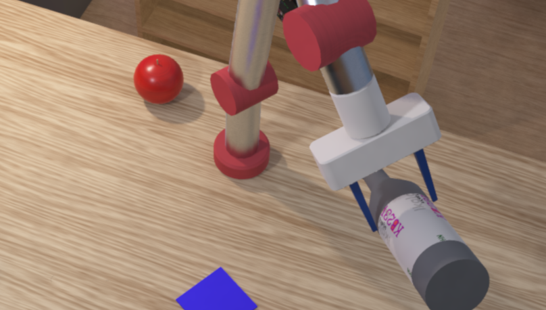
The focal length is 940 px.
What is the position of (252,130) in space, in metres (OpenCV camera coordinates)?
(-0.032, -0.037, 1.445)

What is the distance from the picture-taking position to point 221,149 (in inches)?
59.29

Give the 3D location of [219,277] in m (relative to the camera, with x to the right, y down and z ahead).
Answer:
(-0.081, 0.184, 1.406)

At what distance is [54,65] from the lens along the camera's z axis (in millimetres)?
1635

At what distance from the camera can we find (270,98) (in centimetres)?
161.7

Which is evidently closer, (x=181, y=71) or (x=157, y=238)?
(x=157, y=238)

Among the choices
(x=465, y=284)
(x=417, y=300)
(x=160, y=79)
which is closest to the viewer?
(x=465, y=284)

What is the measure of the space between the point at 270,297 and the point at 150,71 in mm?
427

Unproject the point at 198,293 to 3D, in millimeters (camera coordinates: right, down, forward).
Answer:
(-111, 205, 1390)

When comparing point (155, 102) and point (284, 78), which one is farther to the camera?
point (284, 78)

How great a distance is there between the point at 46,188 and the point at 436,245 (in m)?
0.705

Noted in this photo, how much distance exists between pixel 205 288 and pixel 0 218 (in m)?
0.340

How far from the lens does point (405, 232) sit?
1082 mm

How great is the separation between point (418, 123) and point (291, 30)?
183mm

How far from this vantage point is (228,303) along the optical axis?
1.382 meters

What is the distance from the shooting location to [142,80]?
5.065 ft

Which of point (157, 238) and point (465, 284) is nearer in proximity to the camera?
point (465, 284)

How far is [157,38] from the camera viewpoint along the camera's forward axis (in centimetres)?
279.9

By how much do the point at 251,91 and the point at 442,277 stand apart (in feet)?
1.522

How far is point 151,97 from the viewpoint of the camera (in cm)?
155.4

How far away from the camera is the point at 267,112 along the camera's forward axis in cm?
159.8

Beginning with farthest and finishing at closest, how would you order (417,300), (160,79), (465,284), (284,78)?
(284,78) > (160,79) > (417,300) > (465,284)

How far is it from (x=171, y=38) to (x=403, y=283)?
1.409 meters
